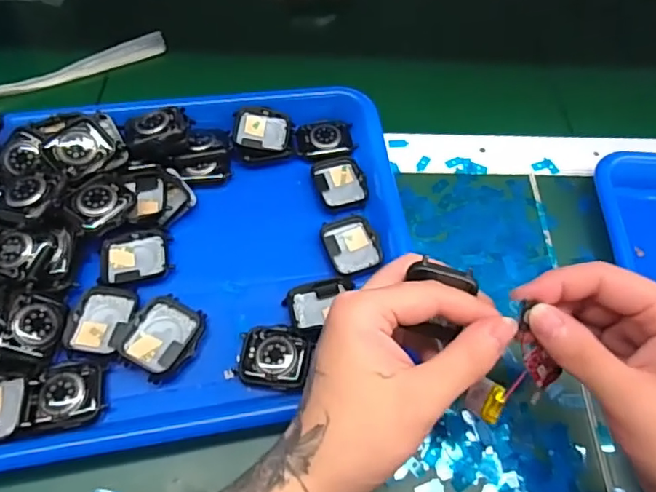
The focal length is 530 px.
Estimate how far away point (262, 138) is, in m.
0.42
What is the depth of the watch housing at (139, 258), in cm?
36.2
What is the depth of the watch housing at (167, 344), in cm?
33.2
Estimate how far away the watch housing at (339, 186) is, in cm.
41.2
